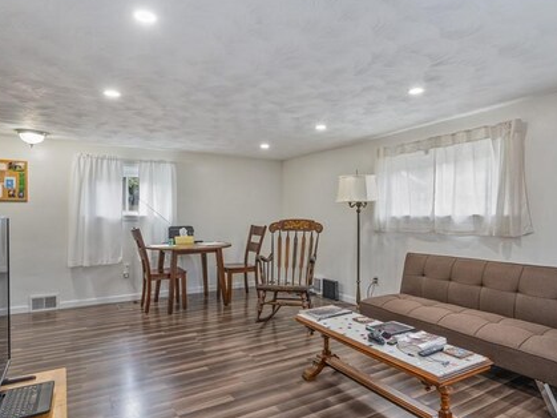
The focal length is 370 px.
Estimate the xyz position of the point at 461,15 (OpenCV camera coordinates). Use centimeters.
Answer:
(90, -94, 180)

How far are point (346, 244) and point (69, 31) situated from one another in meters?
3.93

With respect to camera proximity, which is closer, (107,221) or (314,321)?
(314,321)

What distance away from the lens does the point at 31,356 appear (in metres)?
3.12

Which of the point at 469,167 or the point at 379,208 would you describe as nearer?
the point at 469,167

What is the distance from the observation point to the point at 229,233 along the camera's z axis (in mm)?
5995

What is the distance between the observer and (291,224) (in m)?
4.36

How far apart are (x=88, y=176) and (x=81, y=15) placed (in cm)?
344

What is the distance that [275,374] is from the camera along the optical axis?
2.72 m

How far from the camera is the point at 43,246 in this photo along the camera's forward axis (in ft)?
15.5

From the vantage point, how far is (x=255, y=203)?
245 inches

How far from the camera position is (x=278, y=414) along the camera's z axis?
2.16m

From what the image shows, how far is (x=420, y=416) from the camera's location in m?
1.92

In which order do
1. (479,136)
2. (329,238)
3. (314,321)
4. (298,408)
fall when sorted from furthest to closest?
(329,238), (479,136), (314,321), (298,408)

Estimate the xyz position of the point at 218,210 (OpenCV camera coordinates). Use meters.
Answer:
(-0.95, 0.04, 5.91)

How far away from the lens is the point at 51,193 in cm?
478

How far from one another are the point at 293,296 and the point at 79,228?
3.01 meters

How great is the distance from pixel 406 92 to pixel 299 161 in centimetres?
315

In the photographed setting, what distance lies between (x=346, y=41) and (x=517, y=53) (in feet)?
3.56

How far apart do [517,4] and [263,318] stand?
11.7ft

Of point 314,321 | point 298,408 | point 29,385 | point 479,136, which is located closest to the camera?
point 29,385

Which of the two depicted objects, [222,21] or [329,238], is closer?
[222,21]

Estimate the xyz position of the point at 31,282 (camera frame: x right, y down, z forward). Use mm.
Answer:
(-3077, 930, 4643)
